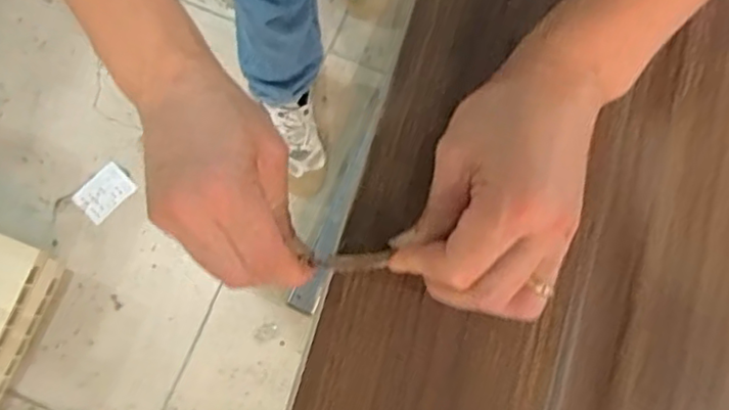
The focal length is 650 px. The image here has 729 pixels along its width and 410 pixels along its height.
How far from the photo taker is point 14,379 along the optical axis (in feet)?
3.37

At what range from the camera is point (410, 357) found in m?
0.36

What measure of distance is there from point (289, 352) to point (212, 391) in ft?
0.50

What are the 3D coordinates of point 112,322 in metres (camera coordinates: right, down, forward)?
(-0.452, 0.211, 1.105)

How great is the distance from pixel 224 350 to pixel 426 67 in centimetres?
86.0

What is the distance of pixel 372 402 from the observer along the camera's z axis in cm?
35.6

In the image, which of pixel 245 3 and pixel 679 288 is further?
pixel 245 3

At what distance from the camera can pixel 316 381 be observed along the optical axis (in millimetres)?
355

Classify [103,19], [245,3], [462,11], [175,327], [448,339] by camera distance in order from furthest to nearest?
[175,327], [245,3], [462,11], [448,339], [103,19]

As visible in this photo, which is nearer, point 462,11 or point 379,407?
point 379,407

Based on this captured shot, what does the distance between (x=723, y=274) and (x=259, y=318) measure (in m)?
0.87

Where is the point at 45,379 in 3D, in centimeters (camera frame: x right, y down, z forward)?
(-56.2, 30.8, 107.0)

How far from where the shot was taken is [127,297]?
1.11 m

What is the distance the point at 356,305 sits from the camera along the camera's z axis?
368 millimetres

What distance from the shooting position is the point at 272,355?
1.14 meters

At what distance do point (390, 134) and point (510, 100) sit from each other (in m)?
0.07

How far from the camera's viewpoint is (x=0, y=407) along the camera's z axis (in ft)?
3.34

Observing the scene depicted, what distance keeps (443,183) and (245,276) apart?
0.12 m

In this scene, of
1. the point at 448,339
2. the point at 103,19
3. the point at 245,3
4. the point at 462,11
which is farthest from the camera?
the point at 245,3

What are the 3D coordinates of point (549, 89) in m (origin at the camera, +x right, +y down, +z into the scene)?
(0.089, -0.058, 0.339)

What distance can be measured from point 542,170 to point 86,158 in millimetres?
1041

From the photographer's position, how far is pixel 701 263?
39.3 centimetres
